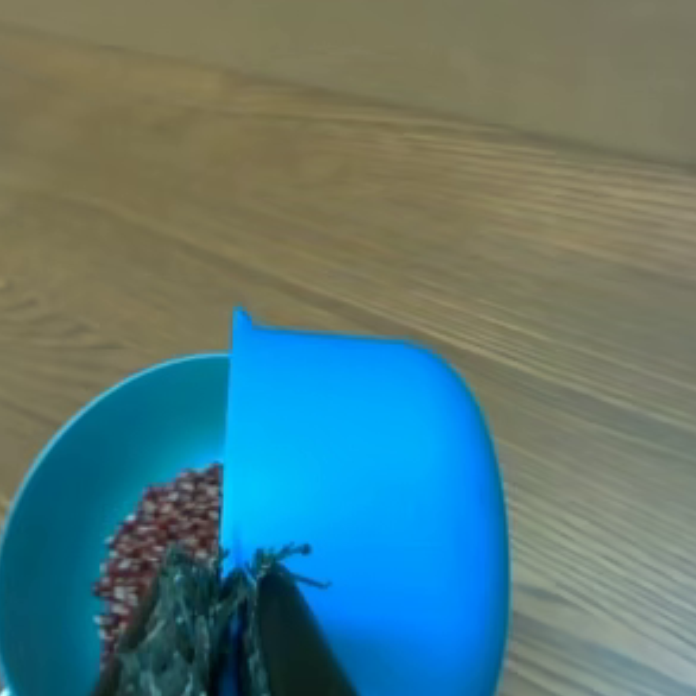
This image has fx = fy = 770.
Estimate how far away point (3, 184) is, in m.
0.687
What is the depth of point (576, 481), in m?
0.363
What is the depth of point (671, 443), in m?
0.358
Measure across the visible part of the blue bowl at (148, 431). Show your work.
True size ≈ 15.0 cm
Opposite edges: (2, 682), (185, 357)
Size in the image = √((185 - 2)² + (682 - 357)²) = 373 px
